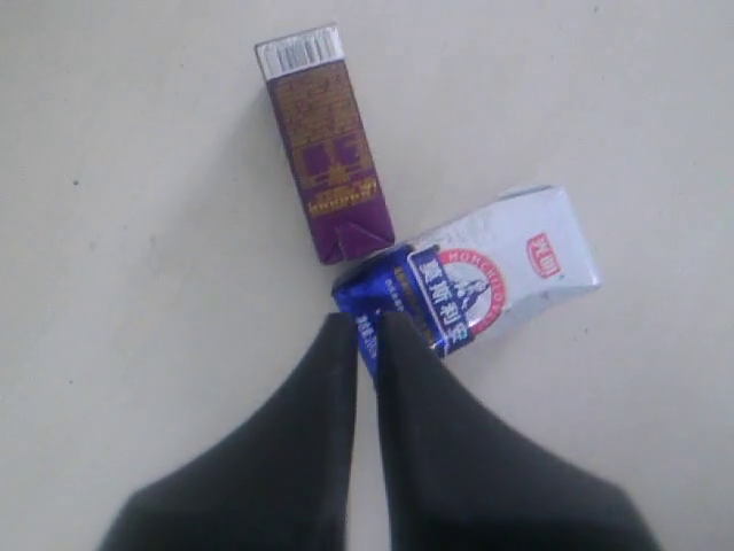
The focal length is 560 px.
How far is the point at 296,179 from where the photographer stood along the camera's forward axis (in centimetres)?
21.5

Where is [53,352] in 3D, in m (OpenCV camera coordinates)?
(-0.150, 0.050, 0.275)

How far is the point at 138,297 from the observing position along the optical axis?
0.885ft

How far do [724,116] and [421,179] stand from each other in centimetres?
14.3

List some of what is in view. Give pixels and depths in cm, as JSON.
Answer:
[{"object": "blue-and-white carton", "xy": [469, 281], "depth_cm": 22.0}, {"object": "purple carton", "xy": [326, 149], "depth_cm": 21.2}]

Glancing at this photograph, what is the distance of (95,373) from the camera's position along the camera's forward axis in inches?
10.82

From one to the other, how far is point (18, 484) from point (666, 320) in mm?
325

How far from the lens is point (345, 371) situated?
0.326 feet

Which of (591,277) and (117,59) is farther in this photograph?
(117,59)

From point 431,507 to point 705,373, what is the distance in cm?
27.4

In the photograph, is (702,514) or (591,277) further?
(702,514)

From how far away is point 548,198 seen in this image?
22.3 centimetres

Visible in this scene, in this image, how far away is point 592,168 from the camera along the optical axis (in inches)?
10.46

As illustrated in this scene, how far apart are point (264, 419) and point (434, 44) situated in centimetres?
21.7

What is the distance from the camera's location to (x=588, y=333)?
0.898ft

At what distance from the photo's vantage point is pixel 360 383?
274mm

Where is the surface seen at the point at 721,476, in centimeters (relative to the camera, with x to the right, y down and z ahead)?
(17.7, 11.3, 28.2)
